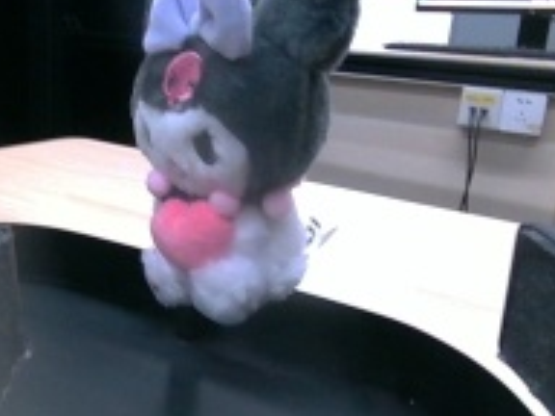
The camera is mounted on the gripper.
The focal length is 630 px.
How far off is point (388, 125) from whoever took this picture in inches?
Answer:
I'd say 61.1 inches.
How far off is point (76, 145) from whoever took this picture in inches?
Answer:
I'd say 26.5 inches.
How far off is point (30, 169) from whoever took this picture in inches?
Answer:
I'd say 21.9 inches.
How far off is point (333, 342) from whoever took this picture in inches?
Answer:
I'd say 9.9 inches.
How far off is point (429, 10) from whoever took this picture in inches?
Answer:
I'd say 71.2 inches.
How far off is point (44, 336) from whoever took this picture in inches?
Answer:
I'd say 10.3 inches.
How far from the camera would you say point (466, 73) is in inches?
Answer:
55.6 inches from the camera.
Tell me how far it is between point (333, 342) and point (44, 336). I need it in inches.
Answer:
Just about 4.8 inches.
